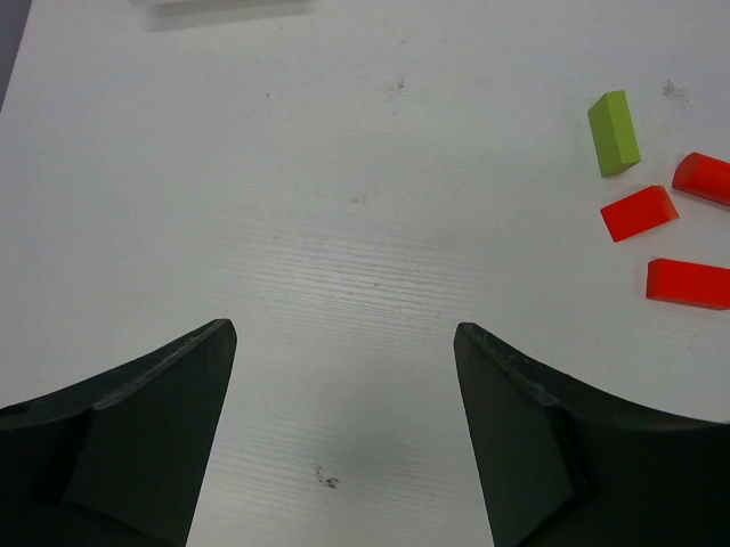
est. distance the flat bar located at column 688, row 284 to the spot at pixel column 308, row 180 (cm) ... 26
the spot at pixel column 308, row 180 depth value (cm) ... 31
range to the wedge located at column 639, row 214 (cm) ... 29
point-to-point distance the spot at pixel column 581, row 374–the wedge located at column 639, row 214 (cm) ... 11
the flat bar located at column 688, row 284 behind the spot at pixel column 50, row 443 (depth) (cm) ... 22
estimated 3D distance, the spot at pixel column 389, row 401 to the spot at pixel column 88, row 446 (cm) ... 23
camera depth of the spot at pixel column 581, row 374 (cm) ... 29
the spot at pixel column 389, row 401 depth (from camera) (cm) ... 29
